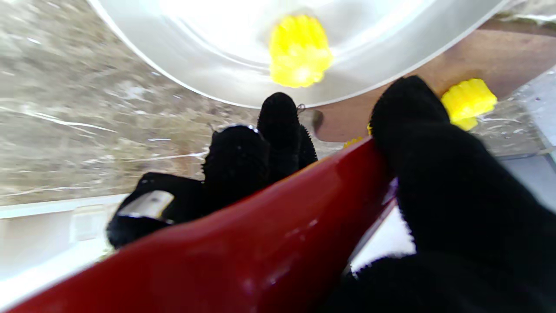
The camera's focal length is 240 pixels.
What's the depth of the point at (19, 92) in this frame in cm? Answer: The point at (19, 92) lies at roughly 20.7 cm from the camera.
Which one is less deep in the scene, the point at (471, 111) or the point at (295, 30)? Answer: Of the point at (471, 111) and the point at (295, 30), the camera is closer to the point at (295, 30).
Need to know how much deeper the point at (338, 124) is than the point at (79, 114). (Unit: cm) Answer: In this image, the point at (338, 124) is behind the point at (79, 114) by roughly 9.2 cm.
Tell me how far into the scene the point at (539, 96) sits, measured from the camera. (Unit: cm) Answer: Looking through the camera, the point at (539, 96) is about 36.9 cm away.
